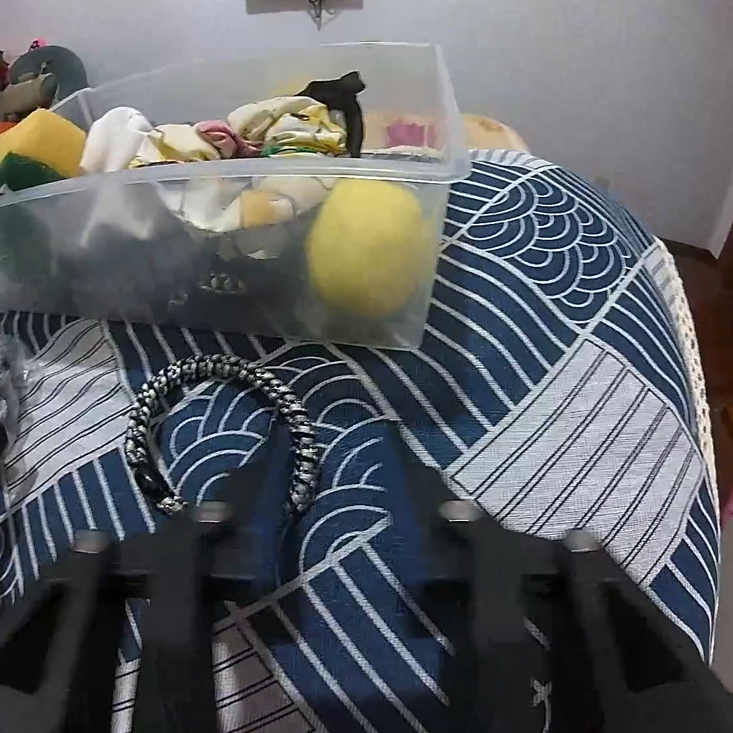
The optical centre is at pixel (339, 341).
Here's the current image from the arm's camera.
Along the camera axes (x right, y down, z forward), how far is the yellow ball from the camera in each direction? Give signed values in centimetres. (1.0, -2.2, 10.7)
